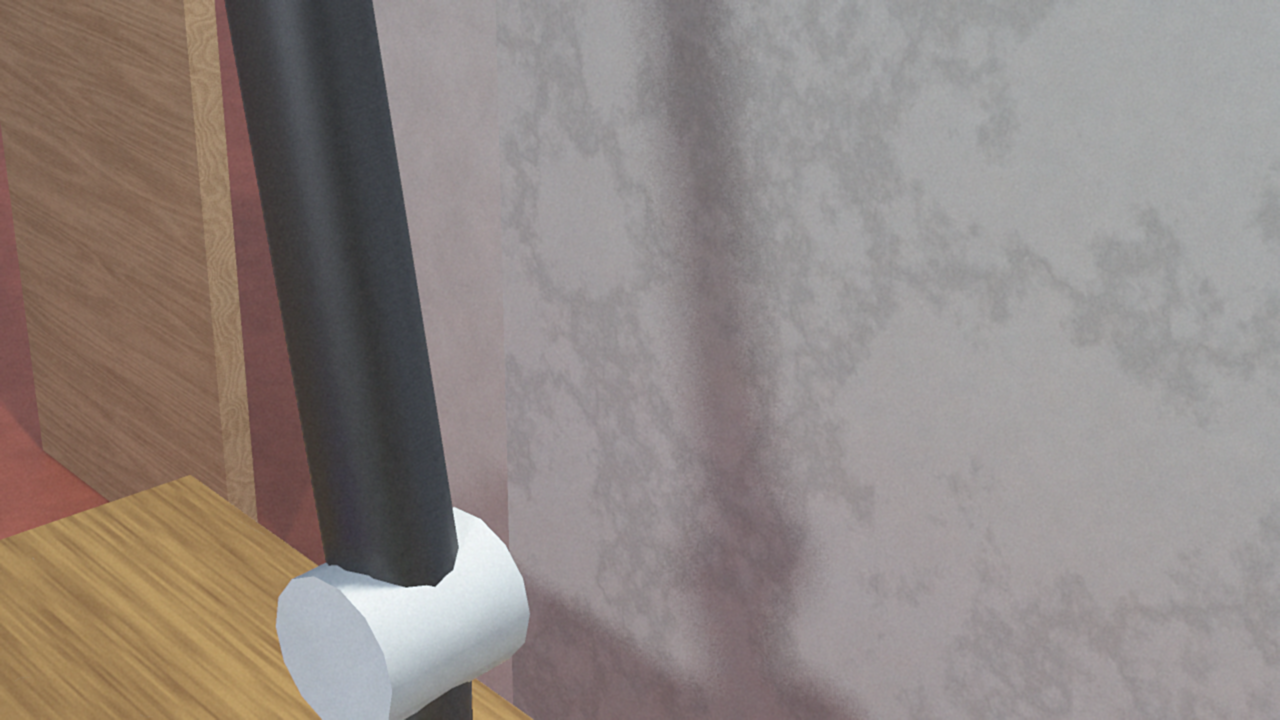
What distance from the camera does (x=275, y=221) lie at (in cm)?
59.6

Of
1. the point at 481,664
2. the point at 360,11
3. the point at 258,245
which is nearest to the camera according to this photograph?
the point at 360,11

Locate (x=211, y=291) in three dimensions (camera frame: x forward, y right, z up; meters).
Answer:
(2.246, -0.464, 0.074)

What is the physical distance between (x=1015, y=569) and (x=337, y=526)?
0.44 meters

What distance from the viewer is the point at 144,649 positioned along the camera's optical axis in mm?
956

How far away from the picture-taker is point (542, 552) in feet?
4.19

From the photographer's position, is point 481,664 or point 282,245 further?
point 481,664

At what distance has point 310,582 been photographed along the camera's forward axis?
0.63 meters

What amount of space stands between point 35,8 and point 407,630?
6.355 feet

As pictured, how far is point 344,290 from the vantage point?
0.60m

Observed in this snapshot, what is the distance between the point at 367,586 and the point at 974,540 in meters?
0.43

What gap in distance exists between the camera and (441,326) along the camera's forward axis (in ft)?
6.36

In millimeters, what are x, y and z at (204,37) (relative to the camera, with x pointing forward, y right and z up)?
(2139, -449, 332)

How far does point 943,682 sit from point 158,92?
142.5 centimetres

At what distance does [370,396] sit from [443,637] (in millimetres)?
79

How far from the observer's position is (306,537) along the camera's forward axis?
2547mm

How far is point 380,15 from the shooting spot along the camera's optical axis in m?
1.87

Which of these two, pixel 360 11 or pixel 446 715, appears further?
pixel 446 715

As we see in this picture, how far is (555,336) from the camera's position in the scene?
3.946 ft

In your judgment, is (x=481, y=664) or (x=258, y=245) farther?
(x=258, y=245)

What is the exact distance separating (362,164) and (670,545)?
613 mm

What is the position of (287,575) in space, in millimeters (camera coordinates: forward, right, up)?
(1016, -173, -106)

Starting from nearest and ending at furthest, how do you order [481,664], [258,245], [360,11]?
[360,11] < [481,664] < [258,245]
